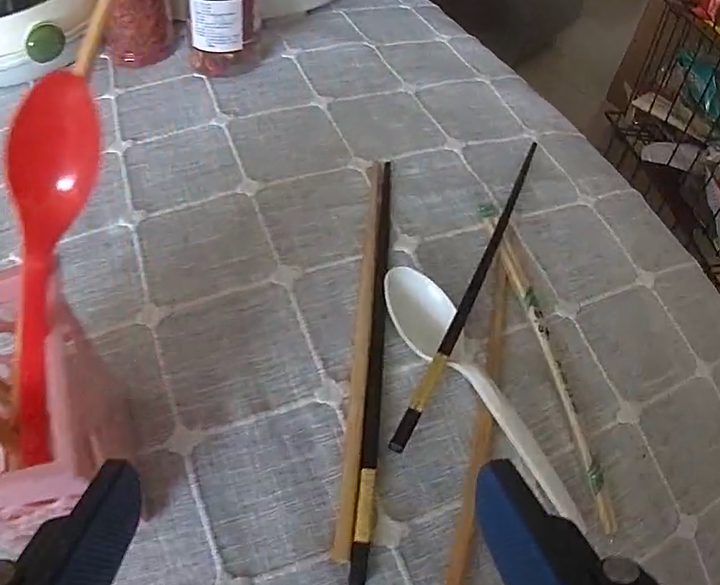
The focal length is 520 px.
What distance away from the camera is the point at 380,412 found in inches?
9.13

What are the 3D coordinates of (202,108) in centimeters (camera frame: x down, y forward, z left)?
(-13.4, 34.2, 10.9)

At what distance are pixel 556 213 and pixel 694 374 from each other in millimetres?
135

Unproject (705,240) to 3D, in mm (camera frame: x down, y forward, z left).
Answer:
(-64, 478, -383)

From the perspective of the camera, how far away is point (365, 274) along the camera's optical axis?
0.889ft

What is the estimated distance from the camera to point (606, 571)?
7.1 cm

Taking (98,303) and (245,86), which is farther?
(245,86)

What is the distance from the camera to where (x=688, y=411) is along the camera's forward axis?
246mm

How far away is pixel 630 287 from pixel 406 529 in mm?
202

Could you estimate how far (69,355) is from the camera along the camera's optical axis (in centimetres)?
13.7

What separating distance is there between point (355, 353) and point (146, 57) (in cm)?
30.6

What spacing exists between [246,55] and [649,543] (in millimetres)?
407

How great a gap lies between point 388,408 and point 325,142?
0.608ft

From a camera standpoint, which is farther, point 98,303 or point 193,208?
point 193,208

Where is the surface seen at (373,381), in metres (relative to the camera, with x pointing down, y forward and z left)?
(0.040, 0.236, -0.006)

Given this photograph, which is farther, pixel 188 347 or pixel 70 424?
pixel 188 347

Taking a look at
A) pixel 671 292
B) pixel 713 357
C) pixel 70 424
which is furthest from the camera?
pixel 671 292

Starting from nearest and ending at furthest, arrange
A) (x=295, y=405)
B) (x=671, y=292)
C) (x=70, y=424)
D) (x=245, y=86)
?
(x=70, y=424) < (x=295, y=405) < (x=671, y=292) < (x=245, y=86)

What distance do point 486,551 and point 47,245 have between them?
0.672 feet

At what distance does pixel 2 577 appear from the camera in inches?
2.29

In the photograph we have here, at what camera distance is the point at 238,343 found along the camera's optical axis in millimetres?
244

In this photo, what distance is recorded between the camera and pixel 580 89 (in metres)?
1.00

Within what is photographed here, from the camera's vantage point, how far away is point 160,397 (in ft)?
0.73
